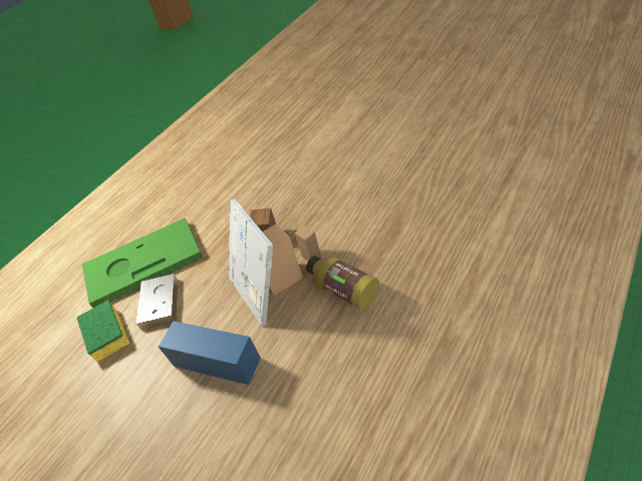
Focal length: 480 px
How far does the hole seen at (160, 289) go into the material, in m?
0.003 m.
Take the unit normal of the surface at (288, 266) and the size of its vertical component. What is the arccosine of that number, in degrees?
90 deg.
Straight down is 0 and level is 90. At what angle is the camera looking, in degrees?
44 deg.
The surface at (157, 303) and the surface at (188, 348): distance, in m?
0.162 m.
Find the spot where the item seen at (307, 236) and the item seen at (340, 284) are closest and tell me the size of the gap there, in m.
0.017 m.
